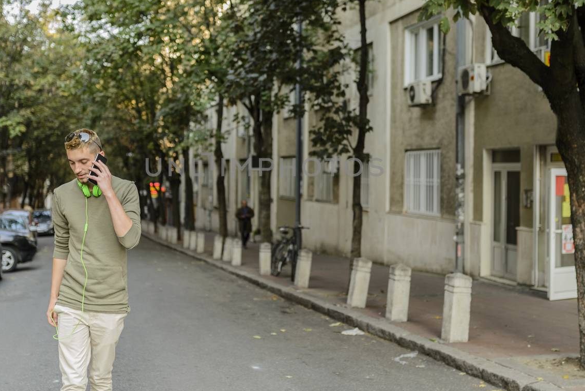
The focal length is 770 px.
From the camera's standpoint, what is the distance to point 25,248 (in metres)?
21.0

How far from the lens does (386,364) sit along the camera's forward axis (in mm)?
8472

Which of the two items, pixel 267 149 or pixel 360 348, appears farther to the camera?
pixel 267 149

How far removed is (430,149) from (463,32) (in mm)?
3076

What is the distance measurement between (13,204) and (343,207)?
46.8 meters

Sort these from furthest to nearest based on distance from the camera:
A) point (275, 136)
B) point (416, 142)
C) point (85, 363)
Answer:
point (275, 136) > point (416, 142) > point (85, 363)

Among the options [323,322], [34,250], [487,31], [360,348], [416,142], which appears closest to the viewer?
[360,348]

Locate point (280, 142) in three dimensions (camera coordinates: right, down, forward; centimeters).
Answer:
(-46, -209, 3018)

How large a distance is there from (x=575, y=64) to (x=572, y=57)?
92 mm

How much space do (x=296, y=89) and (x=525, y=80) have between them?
6470mm

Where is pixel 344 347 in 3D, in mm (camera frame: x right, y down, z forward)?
(634, 1858, 9514)

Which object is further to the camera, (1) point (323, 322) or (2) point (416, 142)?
(2) point (416, 142)

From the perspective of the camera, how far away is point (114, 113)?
3628 centimetres

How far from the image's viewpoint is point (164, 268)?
20.9 metres

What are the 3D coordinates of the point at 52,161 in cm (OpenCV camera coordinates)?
(-1864, -262, 5876)

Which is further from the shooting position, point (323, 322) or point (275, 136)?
point (275, 136)

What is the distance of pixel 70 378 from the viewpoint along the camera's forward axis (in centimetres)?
428

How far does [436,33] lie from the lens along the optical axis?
59.0 feet

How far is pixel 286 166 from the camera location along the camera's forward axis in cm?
2968

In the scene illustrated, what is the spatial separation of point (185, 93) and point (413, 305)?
39.7 ft

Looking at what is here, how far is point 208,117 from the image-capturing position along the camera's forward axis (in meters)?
27.3

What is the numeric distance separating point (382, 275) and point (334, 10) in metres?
6.07

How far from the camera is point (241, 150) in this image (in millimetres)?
38432
